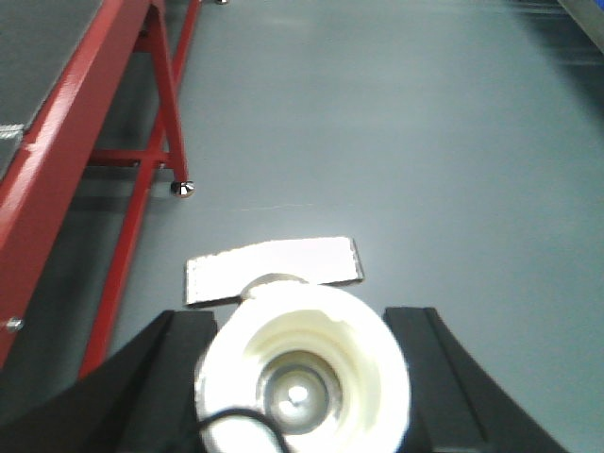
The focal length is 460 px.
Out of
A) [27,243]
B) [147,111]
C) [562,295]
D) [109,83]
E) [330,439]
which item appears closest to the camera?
[330,439]

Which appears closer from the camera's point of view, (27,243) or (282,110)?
(27,243)

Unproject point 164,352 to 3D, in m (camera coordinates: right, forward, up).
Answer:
(-0.031, 0.114, -0.036)

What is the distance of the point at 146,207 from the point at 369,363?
4.798 ft

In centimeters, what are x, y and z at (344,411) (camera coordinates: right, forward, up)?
(1.3, 11.3, -4.9)

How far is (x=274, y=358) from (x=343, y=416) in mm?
21

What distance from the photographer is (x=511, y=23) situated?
244.9 centimetres

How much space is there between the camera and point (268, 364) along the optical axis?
117mm

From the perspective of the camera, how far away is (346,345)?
0.117 metres

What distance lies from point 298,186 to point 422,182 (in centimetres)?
44.1

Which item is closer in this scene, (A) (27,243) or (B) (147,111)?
(A) (27,243)

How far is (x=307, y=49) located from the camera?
2171mm

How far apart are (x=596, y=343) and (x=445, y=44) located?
151.2 centimetres

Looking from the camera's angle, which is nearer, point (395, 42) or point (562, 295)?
point (562, 295)

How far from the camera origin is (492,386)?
9.8 centimetres

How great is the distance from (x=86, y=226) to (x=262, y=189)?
56.4 cm

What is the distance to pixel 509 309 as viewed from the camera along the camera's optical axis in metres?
1.384

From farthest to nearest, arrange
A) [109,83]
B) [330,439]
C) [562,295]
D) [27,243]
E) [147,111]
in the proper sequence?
[147,111], [562,295], [109,83], [27,243], [330,439]

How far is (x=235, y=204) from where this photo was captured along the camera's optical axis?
5.029 feet

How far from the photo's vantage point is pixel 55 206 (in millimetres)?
573

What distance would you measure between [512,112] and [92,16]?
1725mm

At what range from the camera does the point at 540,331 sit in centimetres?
133.6

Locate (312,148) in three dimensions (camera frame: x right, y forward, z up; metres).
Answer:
(0.081, 1.737, 0.213)
